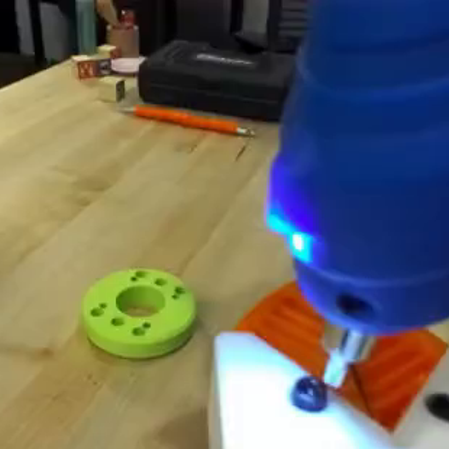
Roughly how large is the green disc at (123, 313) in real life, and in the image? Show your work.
Actual span ≈ 8.5 cm
Edges: (81, 313), (194, 313)
Span in pixels = 194 − 81 = 113 px
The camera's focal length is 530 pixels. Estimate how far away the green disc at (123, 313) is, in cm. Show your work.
Depth = focal length × actual span / span in pixels = 530 × 8.5 / 113 = 39.9 cm
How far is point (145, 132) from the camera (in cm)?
73.3
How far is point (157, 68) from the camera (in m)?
0.786
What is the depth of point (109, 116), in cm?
77.2
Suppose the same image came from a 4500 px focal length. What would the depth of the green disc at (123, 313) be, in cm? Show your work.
Depth = focal length × actual span / span in pixels = 4500 × 8.5 / 113 = 338.5 cm
